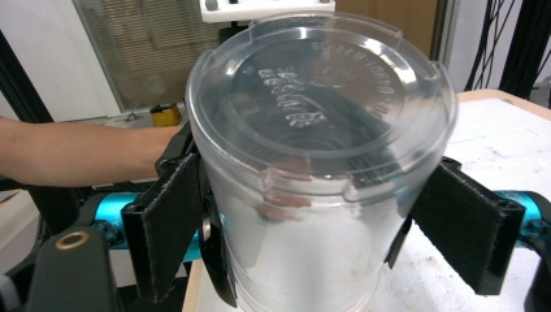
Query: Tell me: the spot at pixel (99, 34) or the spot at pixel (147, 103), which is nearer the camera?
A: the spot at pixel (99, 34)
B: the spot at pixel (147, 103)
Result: A
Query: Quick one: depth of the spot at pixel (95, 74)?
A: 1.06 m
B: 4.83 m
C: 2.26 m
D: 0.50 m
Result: C
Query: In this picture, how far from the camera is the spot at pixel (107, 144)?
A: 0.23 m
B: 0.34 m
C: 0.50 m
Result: B
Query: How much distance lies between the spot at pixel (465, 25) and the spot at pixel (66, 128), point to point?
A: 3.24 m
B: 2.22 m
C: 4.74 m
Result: B
